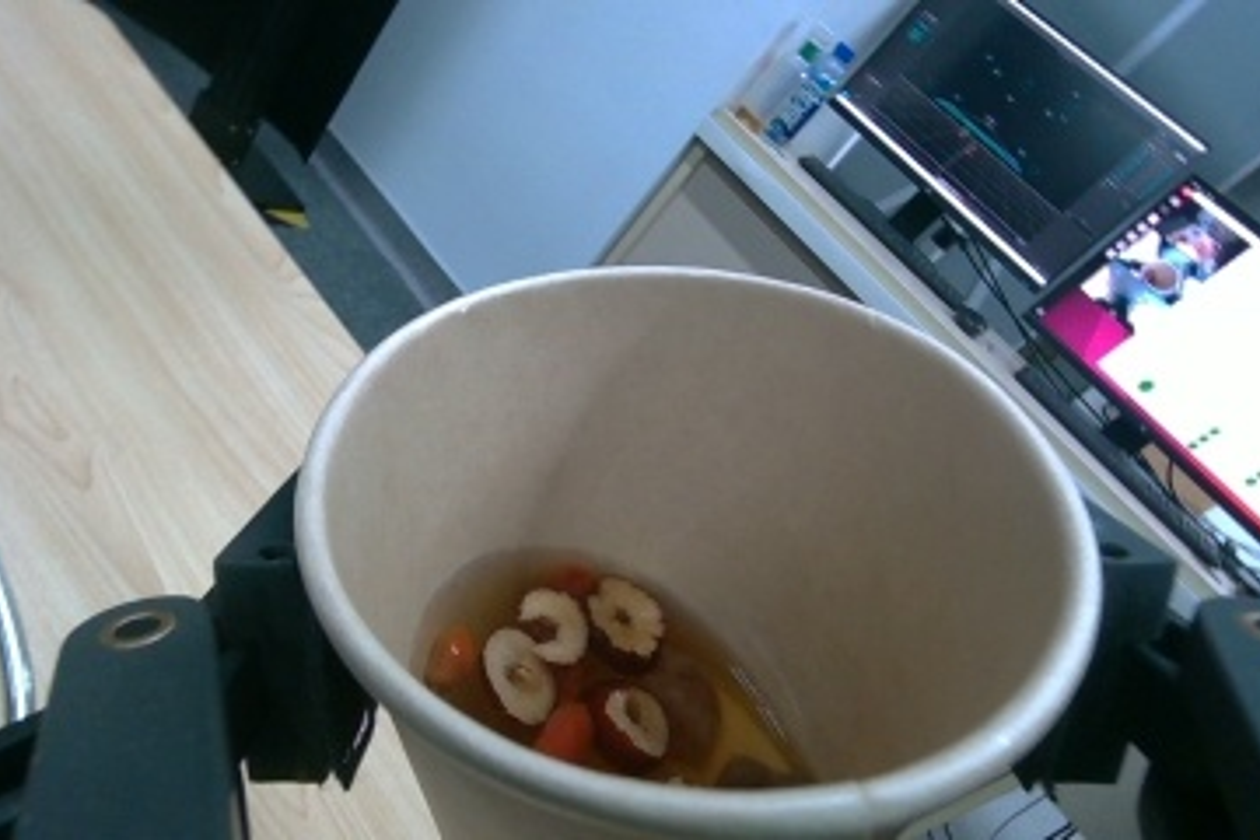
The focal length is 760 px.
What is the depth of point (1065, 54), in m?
1.413
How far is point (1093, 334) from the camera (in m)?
1.415
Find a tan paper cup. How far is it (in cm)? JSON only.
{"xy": [698, 425], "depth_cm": 11.6}
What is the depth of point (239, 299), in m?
0.436
